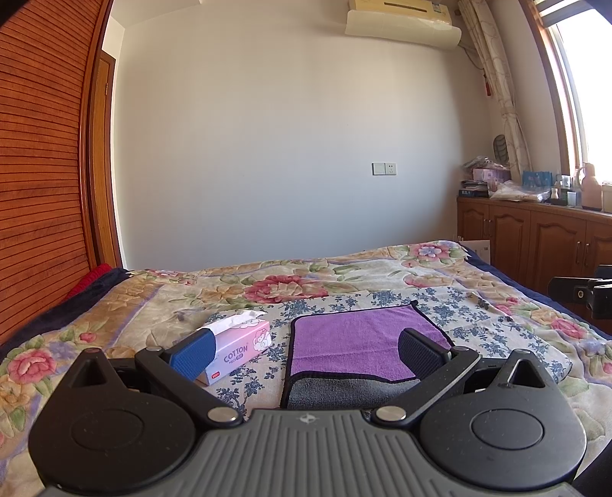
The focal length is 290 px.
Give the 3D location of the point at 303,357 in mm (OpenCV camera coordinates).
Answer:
(-9, 157, 467)

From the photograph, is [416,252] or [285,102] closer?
[416,252]

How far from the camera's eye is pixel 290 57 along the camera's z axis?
1563mm

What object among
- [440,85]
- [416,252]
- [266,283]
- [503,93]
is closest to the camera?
[266,283]

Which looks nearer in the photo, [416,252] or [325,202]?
[416,252]

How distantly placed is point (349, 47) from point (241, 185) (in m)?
1.26

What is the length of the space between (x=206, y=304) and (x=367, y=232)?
1345mm

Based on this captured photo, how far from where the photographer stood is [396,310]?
623mm

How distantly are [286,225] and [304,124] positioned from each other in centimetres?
68.6

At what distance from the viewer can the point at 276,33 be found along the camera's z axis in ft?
4.92

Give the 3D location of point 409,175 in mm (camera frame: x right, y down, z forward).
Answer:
(699, -624, 1835)

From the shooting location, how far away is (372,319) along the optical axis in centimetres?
59.2

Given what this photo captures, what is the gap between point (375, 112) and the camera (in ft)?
5.62

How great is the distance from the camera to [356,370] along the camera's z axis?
416 mm

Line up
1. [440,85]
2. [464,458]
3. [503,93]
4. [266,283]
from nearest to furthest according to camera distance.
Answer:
[464,458] → [266,283] → [503,93] → [440,85]

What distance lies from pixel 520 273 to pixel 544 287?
8.00 inches

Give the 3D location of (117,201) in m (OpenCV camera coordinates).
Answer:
(-1.403, -0.467, 1.705)

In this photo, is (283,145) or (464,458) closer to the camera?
(464,458)

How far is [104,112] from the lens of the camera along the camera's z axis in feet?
4.65

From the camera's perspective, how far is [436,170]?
6.016ft

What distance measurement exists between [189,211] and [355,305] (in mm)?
1500

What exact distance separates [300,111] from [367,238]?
97.2cm

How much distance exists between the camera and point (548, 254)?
105.4 centimetres
